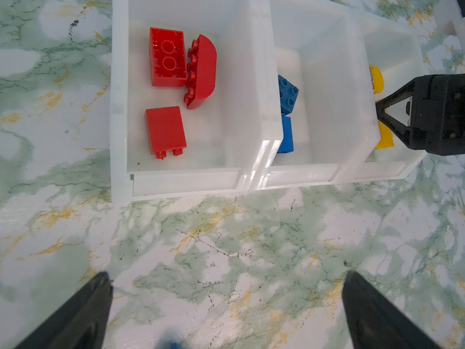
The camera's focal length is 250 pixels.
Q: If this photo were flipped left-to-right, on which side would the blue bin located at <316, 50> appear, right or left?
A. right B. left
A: B
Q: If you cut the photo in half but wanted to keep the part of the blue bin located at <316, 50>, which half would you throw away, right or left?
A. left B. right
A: A
